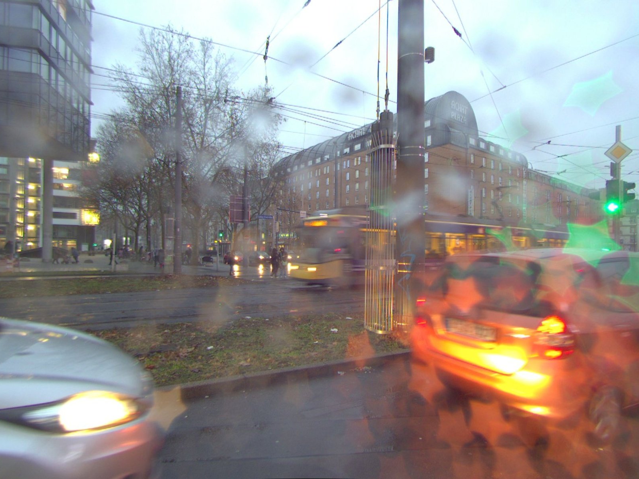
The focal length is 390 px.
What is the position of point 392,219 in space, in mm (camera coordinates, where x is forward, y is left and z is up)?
(6187, -1139, 295)

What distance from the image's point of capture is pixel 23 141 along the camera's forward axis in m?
33.0

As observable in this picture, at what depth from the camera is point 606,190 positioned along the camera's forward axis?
93.7 feet

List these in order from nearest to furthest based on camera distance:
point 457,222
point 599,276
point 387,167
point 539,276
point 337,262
point 539,276, point 599,276, point 387,167, point 337,262, point 457,222

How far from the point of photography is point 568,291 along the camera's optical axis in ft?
10.1

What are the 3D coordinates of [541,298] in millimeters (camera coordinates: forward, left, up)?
(2897, -1616, -413)

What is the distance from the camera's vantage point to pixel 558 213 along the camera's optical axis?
11.0 metres

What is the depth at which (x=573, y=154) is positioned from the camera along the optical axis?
10.7 meters

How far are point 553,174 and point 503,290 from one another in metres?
8.97

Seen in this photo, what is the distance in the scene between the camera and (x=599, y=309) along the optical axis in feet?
11.0

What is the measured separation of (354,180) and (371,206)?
0.48 metres

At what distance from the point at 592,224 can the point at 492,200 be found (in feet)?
238

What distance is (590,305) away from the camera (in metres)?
3.22

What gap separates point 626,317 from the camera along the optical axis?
3391 millimetres

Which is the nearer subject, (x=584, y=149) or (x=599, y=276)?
(x=599, y=276)

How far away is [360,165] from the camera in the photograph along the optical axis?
625 centimetres

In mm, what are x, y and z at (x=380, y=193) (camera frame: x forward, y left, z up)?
(6135, -951, 691)

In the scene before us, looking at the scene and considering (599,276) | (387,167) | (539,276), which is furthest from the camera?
(387,167)

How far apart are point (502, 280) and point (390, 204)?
264 centimetres

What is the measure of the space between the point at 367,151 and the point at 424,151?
893 mm

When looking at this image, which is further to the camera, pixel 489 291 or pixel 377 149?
pixel 377 149

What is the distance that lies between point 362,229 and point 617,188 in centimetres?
3031
